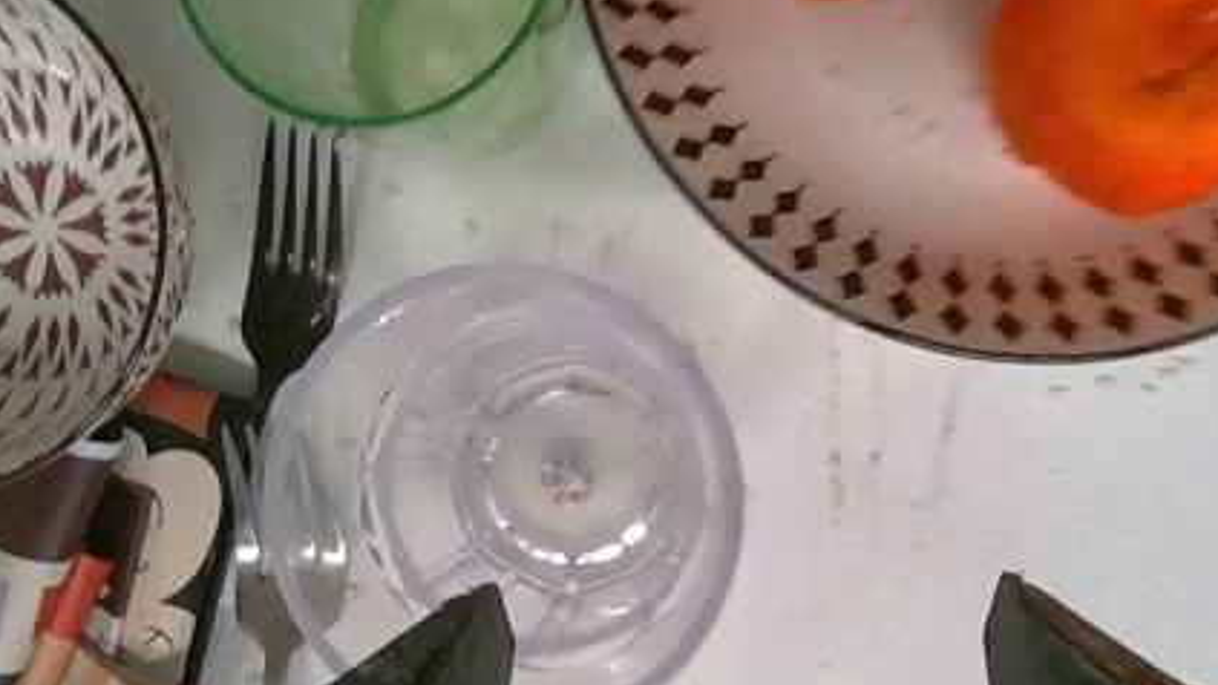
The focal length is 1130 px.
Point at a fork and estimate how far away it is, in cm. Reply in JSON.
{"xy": [318, 545], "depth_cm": 28.4}
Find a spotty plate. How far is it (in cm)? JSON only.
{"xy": [830, 133], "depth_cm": 26.5}
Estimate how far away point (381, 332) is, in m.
0.28
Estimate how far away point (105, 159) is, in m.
0.27
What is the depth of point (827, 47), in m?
0.27
